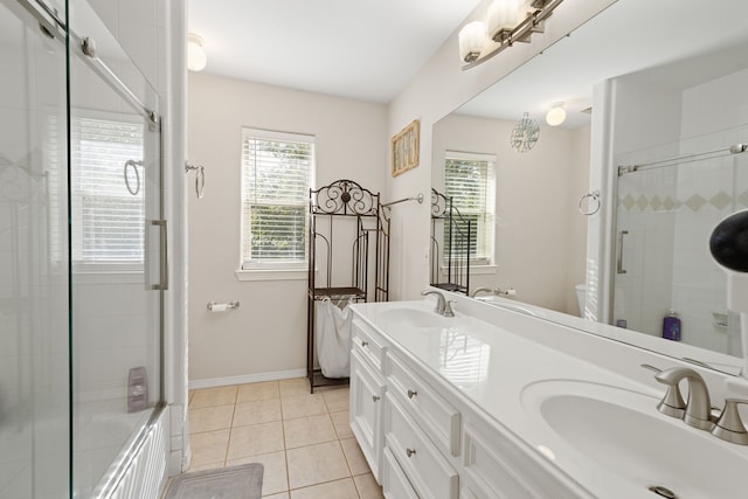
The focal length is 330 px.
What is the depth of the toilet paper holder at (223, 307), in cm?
261.1
